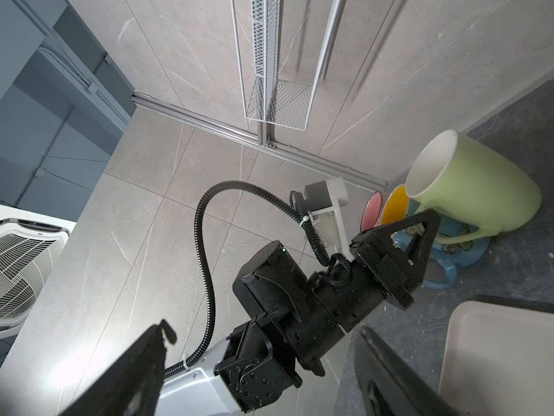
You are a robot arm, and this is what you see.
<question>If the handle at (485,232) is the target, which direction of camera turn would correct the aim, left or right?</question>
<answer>right</answer>
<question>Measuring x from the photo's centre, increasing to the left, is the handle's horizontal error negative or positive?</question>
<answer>negative</answer>
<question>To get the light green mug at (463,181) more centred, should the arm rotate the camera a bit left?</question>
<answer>no</answer>
